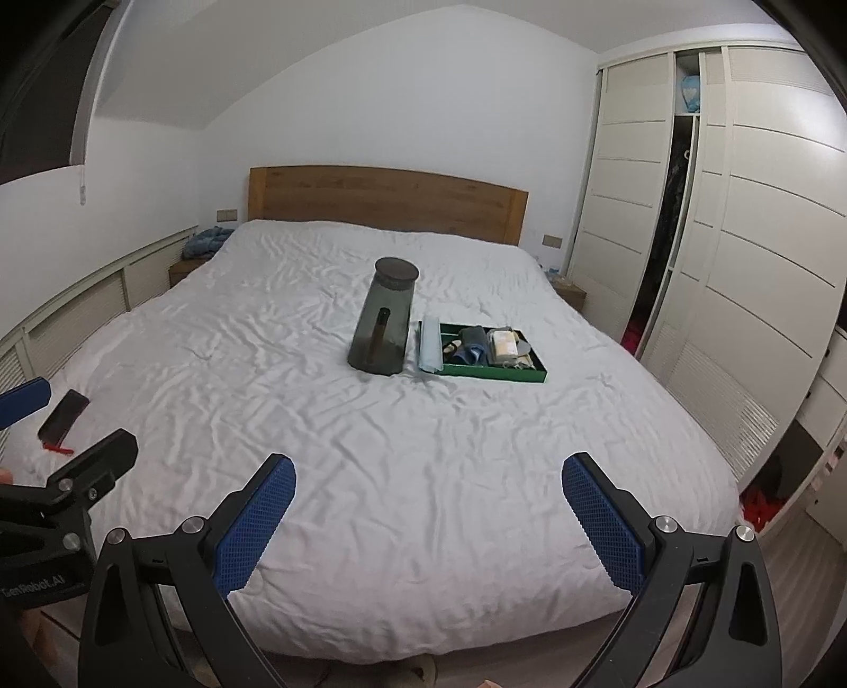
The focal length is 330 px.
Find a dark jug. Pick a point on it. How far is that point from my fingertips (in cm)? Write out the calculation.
Where the fingertips would meet: pixel (430, 450), depth: about 12.9 cm
Dark jug: pixel (377, 350), depth: about 61.1 cm
Forward = object depth - fingertip depth = 61.1 - 12.9 = 48.2 cm
Right of the fingertips: about -9.5 cm
Down from the fingertips: about -5.4 cm
Distance = sqrt(forward^2 + right^2 + down^2) = sqrt(48.2^2 + (-9.5)^2 + (-5.4)^2) = 49.4 cm
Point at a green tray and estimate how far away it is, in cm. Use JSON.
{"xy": [448, 331], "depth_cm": 83.5}
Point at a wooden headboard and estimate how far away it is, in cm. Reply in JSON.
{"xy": [371, 197], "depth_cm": 169.3}
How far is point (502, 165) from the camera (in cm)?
173.9
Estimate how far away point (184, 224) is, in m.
1.444
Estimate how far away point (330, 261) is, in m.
1.253
